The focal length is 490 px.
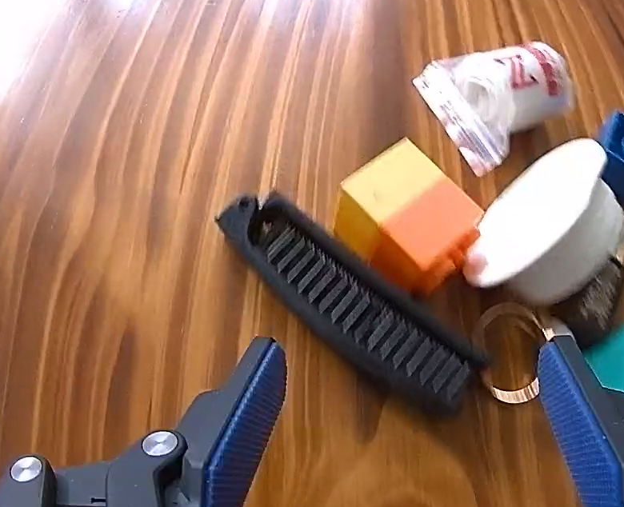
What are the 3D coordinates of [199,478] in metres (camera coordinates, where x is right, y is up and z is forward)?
(-0.020, -0.036, 0.073)

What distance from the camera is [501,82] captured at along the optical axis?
0.176m

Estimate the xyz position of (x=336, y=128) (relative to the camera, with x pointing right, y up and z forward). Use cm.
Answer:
(1.0, 5.3, 20.5)

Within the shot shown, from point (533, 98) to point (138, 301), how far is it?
17.4cm

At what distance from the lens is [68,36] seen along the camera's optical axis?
0.223 m

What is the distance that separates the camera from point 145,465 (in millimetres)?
75

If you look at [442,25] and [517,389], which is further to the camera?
[442,25]

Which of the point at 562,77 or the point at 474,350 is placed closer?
the point at 474,350

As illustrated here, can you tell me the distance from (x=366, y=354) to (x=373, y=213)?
0.145 feet

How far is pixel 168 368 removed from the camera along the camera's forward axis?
0.162 metres

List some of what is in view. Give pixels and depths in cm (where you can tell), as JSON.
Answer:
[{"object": "copper ring", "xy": [512, 356]}, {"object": "white tube", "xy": [503, 93], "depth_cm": 17.7}, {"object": "wooden table", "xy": [96, 164], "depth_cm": 19.3}, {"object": "white jar", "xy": [549, 229], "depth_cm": 13.3}, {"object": "black comb", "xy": [348, 297], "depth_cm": 15.7}, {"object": "yellow-orange block", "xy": [407, 220], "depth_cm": 15.3}]

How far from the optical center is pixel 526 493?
0.484ft

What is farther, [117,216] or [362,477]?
[117,216]

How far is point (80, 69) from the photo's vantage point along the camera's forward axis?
214 millimetres

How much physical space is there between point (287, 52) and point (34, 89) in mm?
130

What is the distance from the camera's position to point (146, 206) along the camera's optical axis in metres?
0.186

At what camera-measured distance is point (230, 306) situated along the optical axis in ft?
0.565

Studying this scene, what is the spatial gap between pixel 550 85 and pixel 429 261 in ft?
0.335
